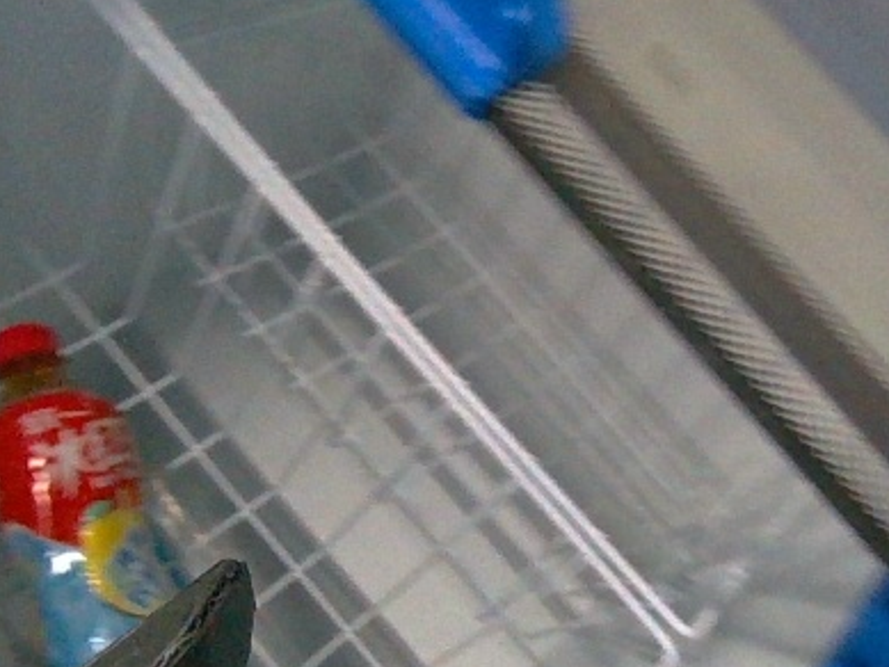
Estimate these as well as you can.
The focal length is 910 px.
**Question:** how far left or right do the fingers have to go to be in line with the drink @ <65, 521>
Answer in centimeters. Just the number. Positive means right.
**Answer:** -20.2

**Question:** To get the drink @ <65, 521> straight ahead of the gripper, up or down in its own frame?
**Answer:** down

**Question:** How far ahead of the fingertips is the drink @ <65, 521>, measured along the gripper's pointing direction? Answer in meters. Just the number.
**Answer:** 0.213

